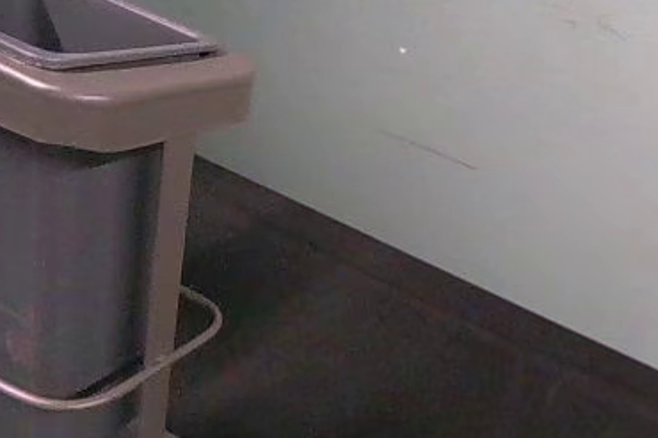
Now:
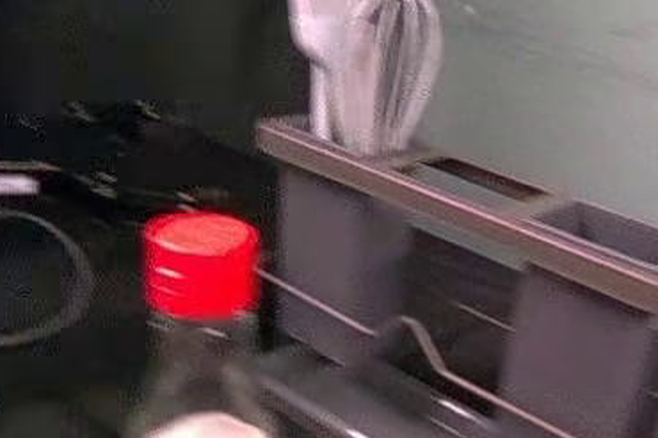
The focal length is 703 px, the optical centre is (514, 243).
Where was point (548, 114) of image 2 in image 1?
out of view
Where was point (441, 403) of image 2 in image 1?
out of view
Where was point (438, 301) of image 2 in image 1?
hidden
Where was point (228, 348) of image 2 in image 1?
out of view
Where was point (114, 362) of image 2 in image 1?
out of view
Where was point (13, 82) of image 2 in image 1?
out of view
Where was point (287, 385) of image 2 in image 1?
out of view
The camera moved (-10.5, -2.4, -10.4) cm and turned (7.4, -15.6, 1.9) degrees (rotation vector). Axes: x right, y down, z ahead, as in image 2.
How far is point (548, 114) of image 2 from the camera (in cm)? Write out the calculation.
Same point in image 1: out of view, so can't triangulate
Depth ≈ 91.3 cm
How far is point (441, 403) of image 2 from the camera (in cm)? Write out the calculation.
Same point in image 1: out of view, so can't triangulate
Depth ≈ 40.9 cm
